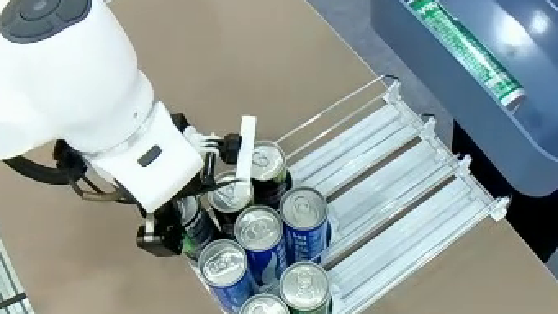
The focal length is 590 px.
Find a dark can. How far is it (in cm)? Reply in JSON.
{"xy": [225, 264], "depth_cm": 59.3}
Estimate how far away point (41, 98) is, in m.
0.375
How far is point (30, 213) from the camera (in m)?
0.747
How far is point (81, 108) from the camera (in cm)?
39.6
